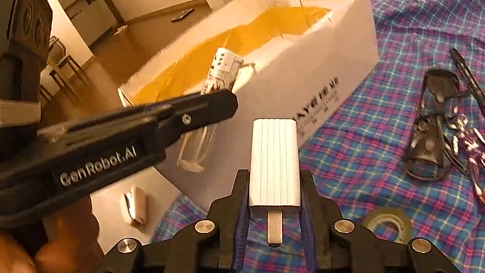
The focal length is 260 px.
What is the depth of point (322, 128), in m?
0.311
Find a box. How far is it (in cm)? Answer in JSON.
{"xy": [328, 45], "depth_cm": 26.1}
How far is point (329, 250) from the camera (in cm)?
7.1
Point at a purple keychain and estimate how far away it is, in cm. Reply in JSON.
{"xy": [474, 145], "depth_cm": 19.7}
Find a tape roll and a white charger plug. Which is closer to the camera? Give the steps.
Tape roll: at (390, 218), depth ≈ 19.9 cm
White charger plug: at (274, 164), depth ≈ 10.9 cm
Compare the depths: 10.9 < 19.9
Closer to the camera: white charger plug
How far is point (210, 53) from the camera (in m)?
0.421
